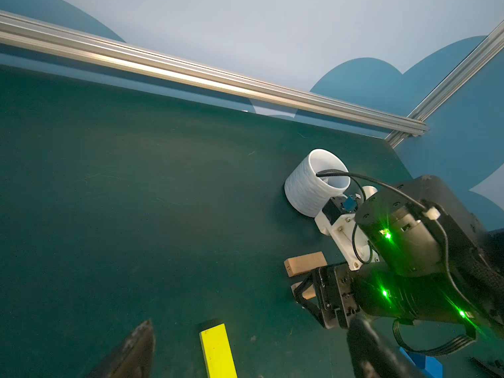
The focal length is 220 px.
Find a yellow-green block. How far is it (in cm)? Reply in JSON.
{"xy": [216, 346], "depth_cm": 25.9}
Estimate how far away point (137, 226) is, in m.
0.31
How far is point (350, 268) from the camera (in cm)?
26.6
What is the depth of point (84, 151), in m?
0.34
